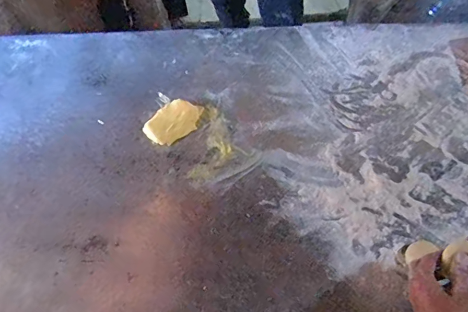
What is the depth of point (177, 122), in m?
0.74
